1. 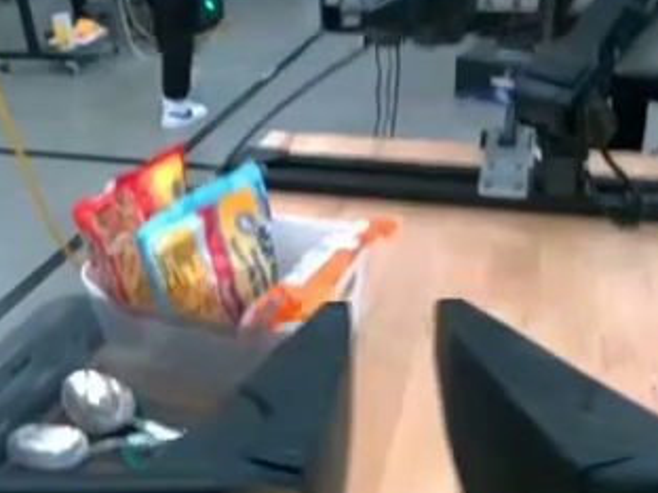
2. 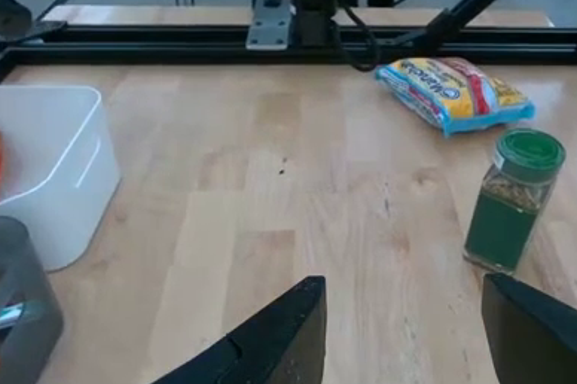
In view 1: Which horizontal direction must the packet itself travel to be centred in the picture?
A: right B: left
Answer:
A
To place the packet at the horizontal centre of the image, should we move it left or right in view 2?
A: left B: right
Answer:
A
